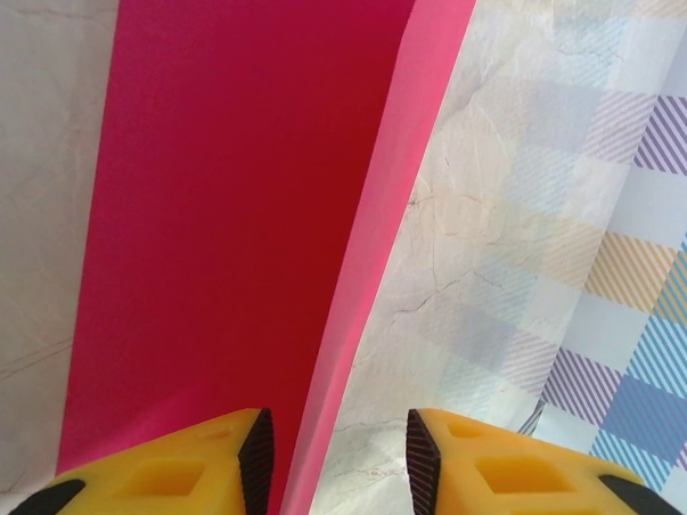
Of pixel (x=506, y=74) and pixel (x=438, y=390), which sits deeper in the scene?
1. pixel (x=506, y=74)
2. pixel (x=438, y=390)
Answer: 2. pixel (x=438, y=390)
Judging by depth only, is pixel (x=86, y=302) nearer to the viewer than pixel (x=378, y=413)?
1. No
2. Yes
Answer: 2. Yes
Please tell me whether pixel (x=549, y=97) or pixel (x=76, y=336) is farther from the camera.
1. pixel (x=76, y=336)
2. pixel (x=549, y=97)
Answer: 2. pixel (x=549, y=97)
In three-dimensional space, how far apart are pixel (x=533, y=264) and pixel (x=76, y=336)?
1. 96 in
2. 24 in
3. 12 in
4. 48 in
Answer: 3. 12 in
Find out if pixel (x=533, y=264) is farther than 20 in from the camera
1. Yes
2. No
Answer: 2. No
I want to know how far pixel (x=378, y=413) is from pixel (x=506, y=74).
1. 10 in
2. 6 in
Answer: 2. 6 in
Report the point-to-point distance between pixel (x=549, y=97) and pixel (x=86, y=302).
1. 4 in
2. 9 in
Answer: 2. 9 in
